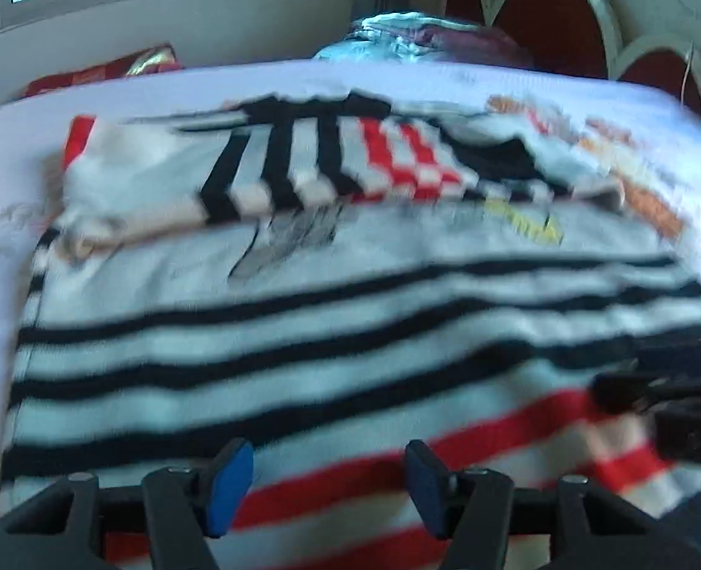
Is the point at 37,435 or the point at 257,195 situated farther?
the point at 257,195

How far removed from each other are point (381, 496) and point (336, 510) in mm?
17

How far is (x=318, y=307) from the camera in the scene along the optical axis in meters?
0.219

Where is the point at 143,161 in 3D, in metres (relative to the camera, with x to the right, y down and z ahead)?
(-0.159, -0.100, 0.323)

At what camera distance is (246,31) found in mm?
1732

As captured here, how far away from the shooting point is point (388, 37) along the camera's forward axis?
1272 millimetres

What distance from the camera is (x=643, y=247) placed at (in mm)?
309

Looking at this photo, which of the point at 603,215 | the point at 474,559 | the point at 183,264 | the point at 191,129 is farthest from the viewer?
the point at 191,129

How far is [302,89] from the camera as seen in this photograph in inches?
20.29

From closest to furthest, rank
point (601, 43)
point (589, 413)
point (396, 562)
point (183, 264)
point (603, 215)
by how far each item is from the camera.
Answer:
point (396, 562)
point (589, 413)
point (183, 264)
point (603, 215)
point (601, 43)

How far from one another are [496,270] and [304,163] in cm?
15.0

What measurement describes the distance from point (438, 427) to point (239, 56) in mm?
1996

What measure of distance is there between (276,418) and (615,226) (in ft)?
1.011

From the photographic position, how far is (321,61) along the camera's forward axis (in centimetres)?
64.6

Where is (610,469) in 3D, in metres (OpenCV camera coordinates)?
(0.105, 0.069, 0.150)

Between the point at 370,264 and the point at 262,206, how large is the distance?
0.075 m

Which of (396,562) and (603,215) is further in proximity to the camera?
(603,215)

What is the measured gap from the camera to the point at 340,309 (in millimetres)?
219

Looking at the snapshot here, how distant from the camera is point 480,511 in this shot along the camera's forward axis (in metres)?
0.077

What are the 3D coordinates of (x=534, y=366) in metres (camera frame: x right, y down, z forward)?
(0.081, 0.034, 0.188)

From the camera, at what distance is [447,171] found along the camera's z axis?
328mm

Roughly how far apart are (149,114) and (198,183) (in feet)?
0.727

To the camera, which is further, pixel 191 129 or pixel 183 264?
pixel 191 129
